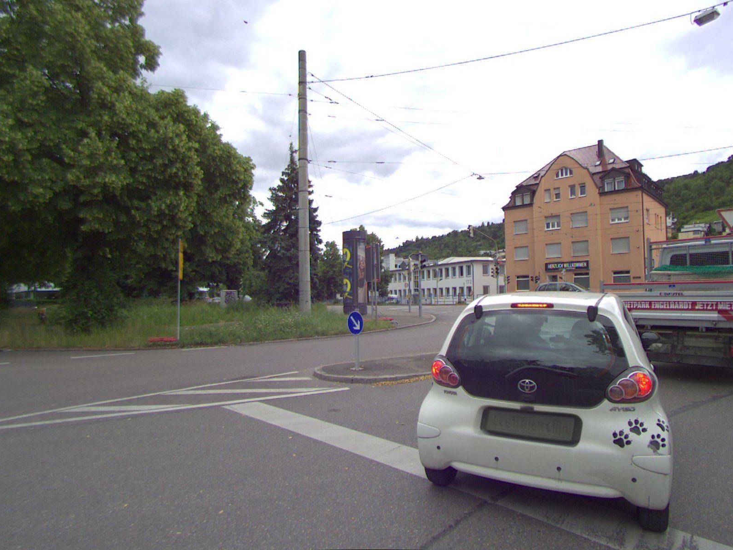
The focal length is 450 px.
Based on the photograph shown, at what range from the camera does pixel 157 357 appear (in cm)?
1069

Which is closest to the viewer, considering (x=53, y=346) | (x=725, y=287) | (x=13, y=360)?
(x=725, y=287)

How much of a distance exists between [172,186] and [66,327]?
20.2 feet

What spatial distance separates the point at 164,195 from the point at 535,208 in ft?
157

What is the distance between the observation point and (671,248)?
30.1 ft

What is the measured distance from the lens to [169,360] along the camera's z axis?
1034 cm

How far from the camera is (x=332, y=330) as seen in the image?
56.2ft

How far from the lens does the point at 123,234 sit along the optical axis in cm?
1718

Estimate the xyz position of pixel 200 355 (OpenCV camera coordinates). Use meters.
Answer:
(-4.02, 1.89, 11.02)

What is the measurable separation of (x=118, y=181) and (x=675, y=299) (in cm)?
1536

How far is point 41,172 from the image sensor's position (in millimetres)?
13986

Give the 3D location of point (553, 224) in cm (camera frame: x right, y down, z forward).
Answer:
(2215, -573, 5307)

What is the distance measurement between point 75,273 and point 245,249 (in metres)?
24.0

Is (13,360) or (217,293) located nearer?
(13,360)

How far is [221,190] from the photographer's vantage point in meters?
18.7

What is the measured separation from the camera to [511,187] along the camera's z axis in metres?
56.6

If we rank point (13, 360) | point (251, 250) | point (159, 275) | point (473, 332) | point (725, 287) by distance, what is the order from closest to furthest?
point (473, 332), point (725, 287), point (13, 360), point (159, 275), point (251, 250)

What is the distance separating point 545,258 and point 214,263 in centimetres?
3766

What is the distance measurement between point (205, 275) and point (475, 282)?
46152 mm

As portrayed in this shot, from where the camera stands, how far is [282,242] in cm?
3079

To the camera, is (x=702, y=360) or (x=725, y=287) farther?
(x=725, y=287)

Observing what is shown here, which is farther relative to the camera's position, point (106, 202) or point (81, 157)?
point (106, 202)

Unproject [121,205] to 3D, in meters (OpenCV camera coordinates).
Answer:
(-8.48, -2.30, 15.77)
